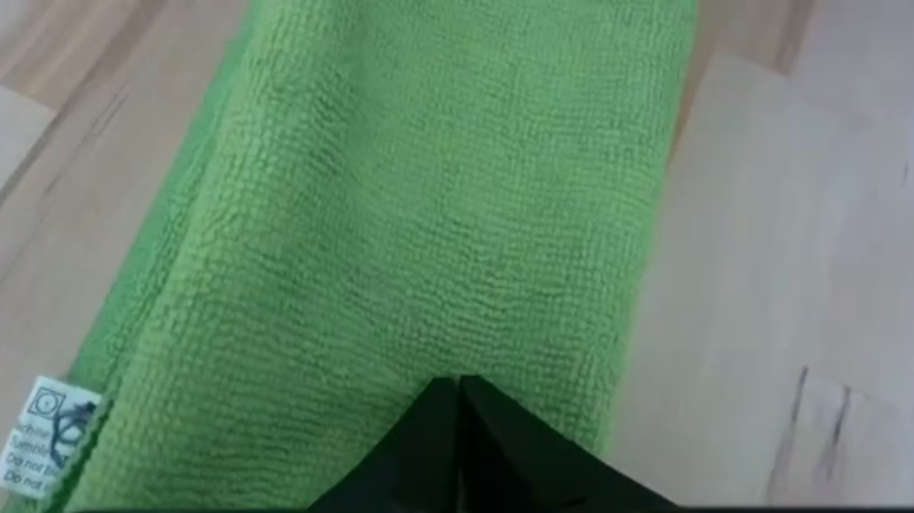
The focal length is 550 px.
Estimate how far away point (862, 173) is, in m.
0.125
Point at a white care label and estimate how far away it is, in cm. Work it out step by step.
Pixel: (44, 431)
Edge pixels: (20, 493), (71, 385)
Apparent span = √((71 − 20)² + (493 − 385)²) = 119 px
True span ≈ 2.1 cm
Depth = focal length × true span / apparent span = 550 × 2.1 / 119 = 9.7 cm
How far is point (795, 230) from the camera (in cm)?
12.1
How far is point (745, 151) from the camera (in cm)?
12.4
